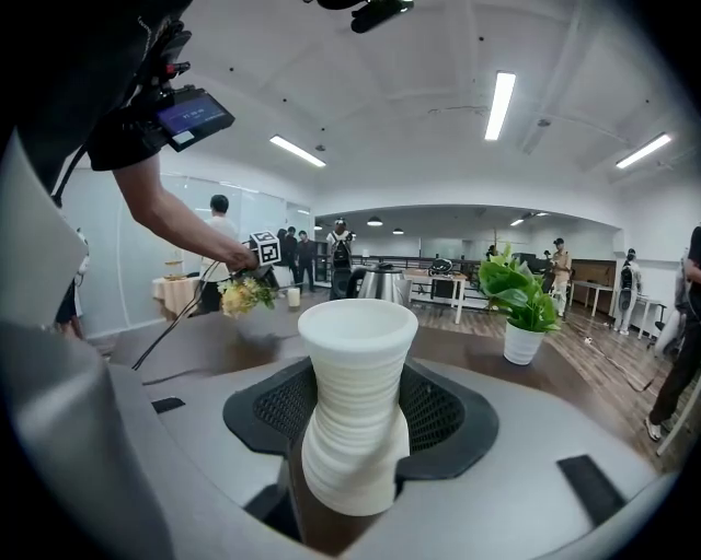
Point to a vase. [356, 405]
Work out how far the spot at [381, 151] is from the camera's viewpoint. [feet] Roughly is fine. around 10 feet
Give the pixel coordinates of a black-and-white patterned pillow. I can't find the black-and-white patterned pillow in this picture.
